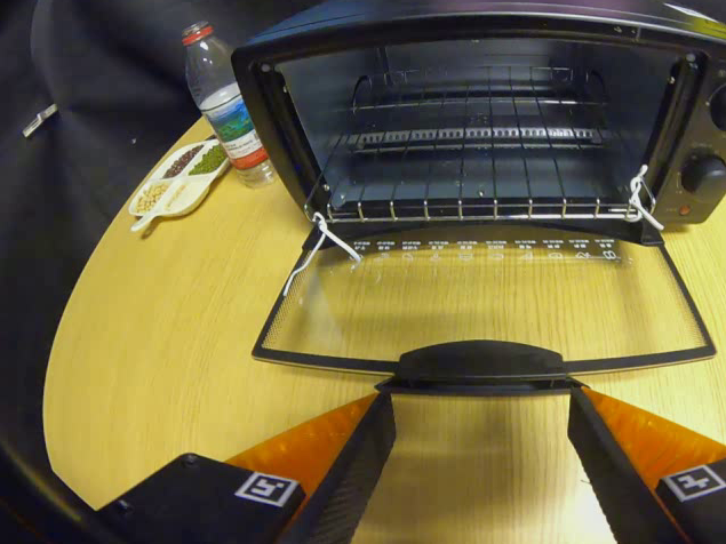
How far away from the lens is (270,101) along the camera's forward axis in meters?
0.22

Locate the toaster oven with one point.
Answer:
[497,117]

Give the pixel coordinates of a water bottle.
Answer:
(223, 105)

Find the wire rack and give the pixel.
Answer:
[475,191]

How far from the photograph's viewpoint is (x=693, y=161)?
16.1cm

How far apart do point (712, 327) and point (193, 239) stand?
54.0 centimetres

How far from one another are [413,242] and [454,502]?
239mm

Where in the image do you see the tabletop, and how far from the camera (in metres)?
[177,322], 0.342 metres

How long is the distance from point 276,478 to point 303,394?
16.7cm

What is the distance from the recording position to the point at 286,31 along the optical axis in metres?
0.18

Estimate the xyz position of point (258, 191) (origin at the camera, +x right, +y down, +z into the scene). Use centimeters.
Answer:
(-14.0, -11.2, 45.5)

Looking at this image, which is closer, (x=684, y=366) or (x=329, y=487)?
(x=329, y=487)

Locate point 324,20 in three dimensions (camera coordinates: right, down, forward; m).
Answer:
(-0.041, -0.172, 0.177)

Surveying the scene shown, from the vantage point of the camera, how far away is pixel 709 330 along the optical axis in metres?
0.18

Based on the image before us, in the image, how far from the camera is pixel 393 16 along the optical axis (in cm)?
14.8

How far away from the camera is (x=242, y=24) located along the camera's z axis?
1.733ft

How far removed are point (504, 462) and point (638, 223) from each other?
0.23m

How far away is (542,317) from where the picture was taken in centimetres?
23.6

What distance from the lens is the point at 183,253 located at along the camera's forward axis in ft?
1.37

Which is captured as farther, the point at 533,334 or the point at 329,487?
the point at 533,334

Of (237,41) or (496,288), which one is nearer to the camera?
(496,288)
